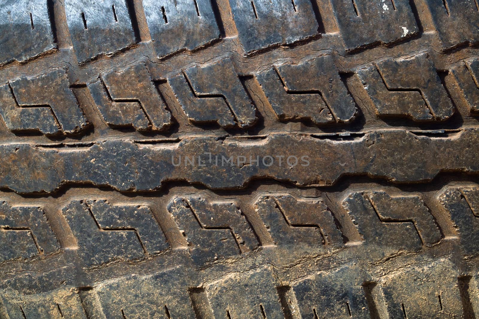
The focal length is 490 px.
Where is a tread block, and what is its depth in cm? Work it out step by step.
Location: (113, 231)
Opposite edges: (68, 222), (167, 243)
Apparent size = √((167 - 68)² + (243 - 222)²) = 101 px
Real size ≈ 4.3 cm
Distance from the camera = focal length · real size / apparent size = 490 · 4.3 / 101 = 20.9 cm
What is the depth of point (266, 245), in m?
0.206
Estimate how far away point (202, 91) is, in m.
0.200
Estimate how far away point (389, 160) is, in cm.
19.8
